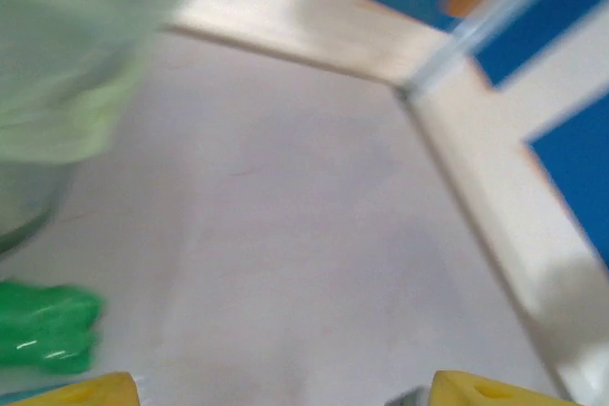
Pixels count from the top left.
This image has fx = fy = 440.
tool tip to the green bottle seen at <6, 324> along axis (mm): 149
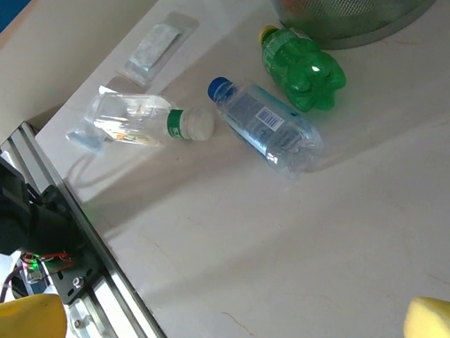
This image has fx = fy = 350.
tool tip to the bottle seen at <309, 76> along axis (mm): 294
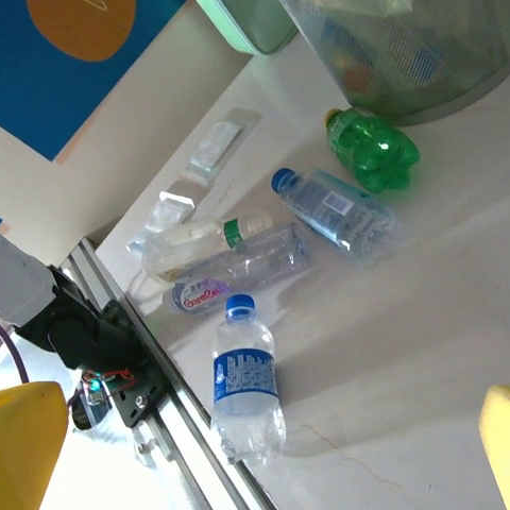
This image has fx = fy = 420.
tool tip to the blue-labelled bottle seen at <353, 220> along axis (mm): 281
